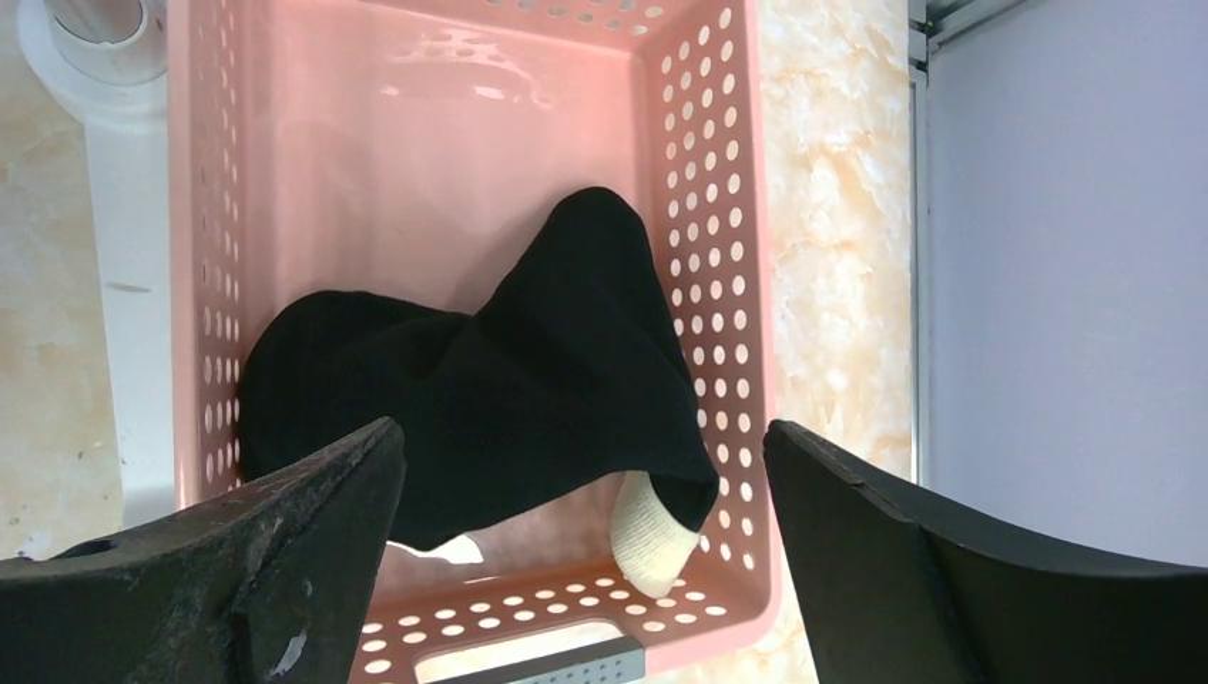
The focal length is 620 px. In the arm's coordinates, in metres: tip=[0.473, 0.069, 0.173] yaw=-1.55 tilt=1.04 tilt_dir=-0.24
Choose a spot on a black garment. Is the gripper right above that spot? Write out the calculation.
Black garment: at (534, 391)
Where the gripper would land: (507, 427)
Offset right in the image ≈ 0.009 m
Offset up in the image ≈ 0.012 m
Image right, in the arm's axes = (cos(yaw), sin(yaw)) = (cos(-1.55), sin(-1.55)) = (0.021, -1.000)
Image up, in the arm's axes = (-sin(yaw), cos(yaw)) = (1.000, 0.021)
Move = offset right × image right + offset up × image up = 0.009 × (0.021, -1.000) + 0.012 × (1.000, 0.021) = (0.012, -0.009) m
Goal = tip + move = (0.473, 0.069) + (0.012, -0.009) = (0.485, 0.060) m
Distance to move = √(0.012² + (-0.009)²) = 0.015 m
Lined up (within 0.02 m)? 0.015 < 0.02, so yes
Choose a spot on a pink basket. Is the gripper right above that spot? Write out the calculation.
Pink basket: at (392, 124)
Where the gripper would land: (507, 427)
Offset right in the image ≈ -0.038 m
Offset up in the image ≈ 0.134 m
Image right, in the arm's axes = (cos(yaw), sin(yaw)) = (cos(-1.55), sin(-1.55)) = (0.021, -1.000)
Image up, in the arm's axes = (-sin(yaw), cos(yaw)) = (1.000, 0.021)
Move = offset right × image right + offset up × image up = -0.038 × (0.021, -1.000) + 0.134 × (1.000, 0.021) = (0.133, 0.041) m
Goal = tip + move = (0.473, 0.069) + (0.133, 0.041) = (0.606, 0.110) m
Distance to move = √(0.133² + 0.041²) = 0.139 m
Lined up (within 0.02 m)? 0.139 ≥ 0.02, so no
